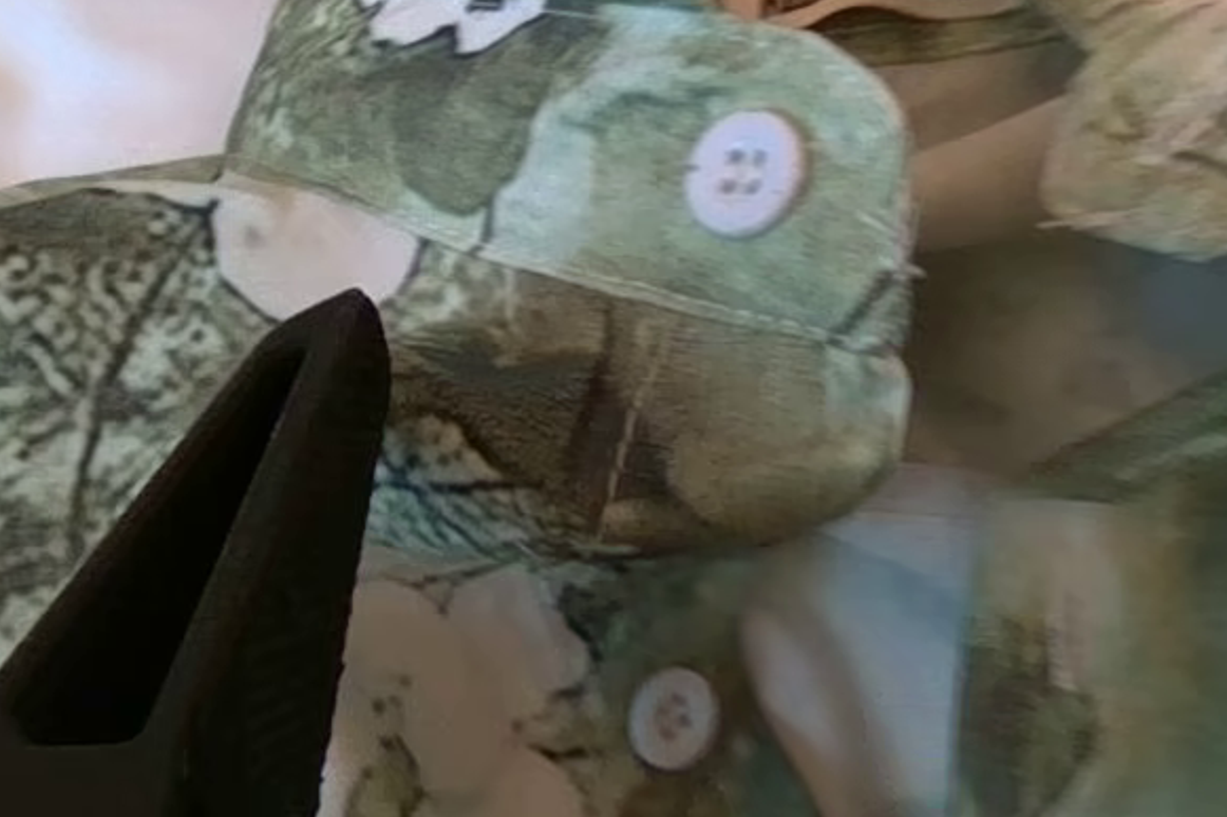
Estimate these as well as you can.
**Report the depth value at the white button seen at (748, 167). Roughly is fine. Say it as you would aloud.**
Fourteen centimetres.

